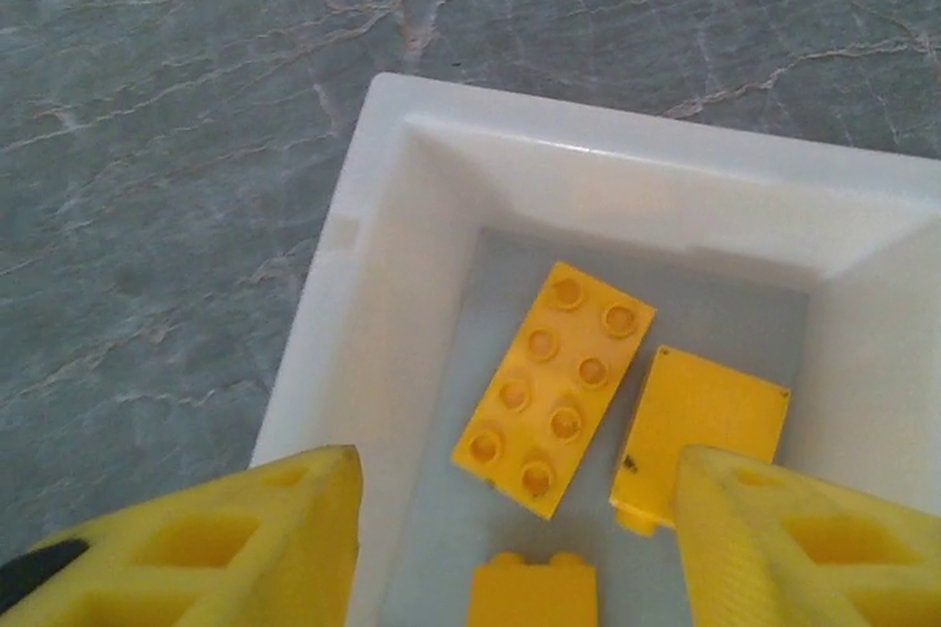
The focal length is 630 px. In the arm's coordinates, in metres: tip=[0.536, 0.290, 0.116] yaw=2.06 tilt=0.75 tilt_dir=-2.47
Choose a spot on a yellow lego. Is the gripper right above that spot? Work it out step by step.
Yellow lego: pixel (549, 394)
Spot straight below the gripper: (569, 453)
Gap right in the image ≈ -0.005 m
Gap up in the image ≈ 0.016 m
Image right, in the arm's axes = (cos(yaw), sin(yaw)) = (cos(2.06), sin(2.06)) = (-0.470, 0.883)
Image up, in the arm's axes = (-sin(yaw), cos(yaw)) = (-0.883, -0.470)
Move = gap right × image right + gap up × image up = -0.005 × (-0.470, 0.883) + 0.016 × (-0.883, -0.470) = (-0.012, -0.012) m
New position = tip + move = (0.536, 0.290) + (-0.012, -0.012) = (0.524, 0.278) m
Distance to move = √((-0.012)² + (-0.012)²) = 0.017 m
Lined up (within 0.02 m)? 0.017 < 0.02, so yes
